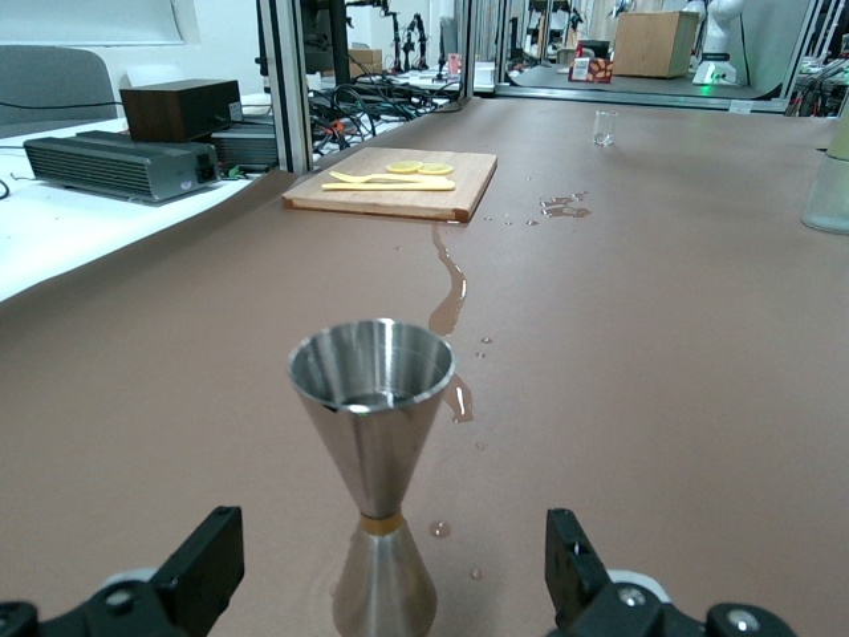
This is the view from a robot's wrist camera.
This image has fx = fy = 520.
How far is the small steel cone-shaped jigger from where the fingertips are? 0.046 metres
